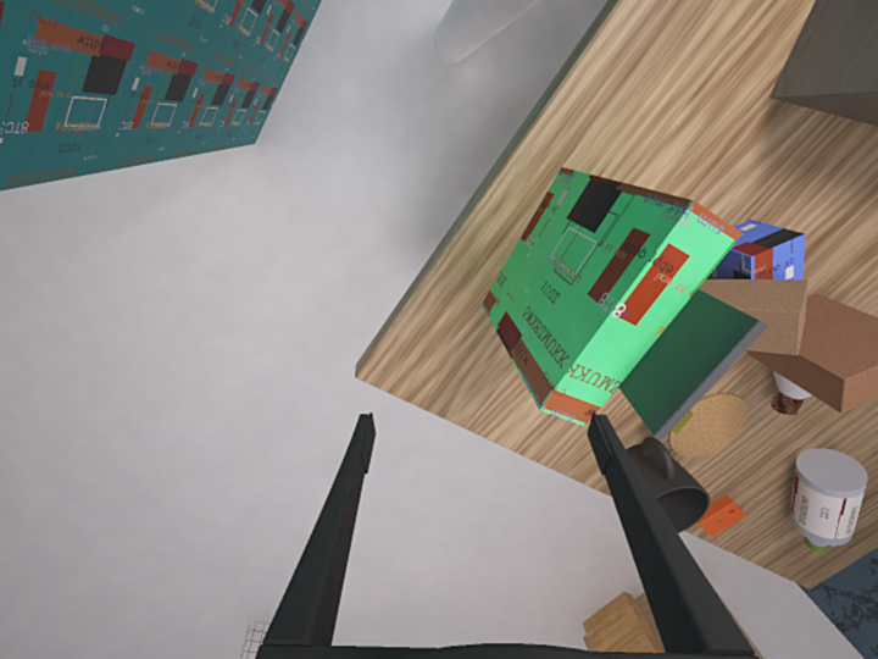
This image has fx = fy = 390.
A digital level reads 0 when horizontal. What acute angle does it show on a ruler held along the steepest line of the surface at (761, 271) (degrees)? 0
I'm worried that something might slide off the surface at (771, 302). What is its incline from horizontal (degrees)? 90
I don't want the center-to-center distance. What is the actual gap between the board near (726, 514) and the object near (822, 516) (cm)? 6.5
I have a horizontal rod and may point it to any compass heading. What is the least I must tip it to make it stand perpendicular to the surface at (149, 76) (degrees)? 0
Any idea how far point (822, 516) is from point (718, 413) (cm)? 24.3
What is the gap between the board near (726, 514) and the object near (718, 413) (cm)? 11.8
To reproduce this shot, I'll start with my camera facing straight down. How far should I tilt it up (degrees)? 29
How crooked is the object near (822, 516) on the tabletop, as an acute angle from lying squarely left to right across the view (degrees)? 69
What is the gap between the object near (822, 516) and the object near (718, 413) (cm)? 12.2
